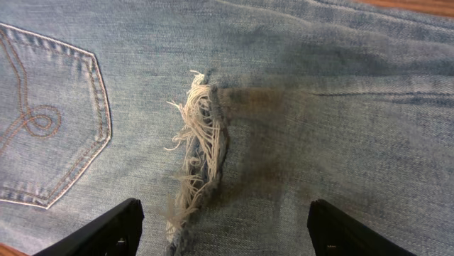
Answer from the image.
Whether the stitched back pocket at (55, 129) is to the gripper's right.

No.

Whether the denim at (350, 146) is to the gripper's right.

Yes.

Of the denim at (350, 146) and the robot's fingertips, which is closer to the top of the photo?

The denim at (350, 146).

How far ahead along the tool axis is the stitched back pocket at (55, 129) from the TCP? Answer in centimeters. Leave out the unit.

7.5

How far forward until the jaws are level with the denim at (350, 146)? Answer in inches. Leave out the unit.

1.5

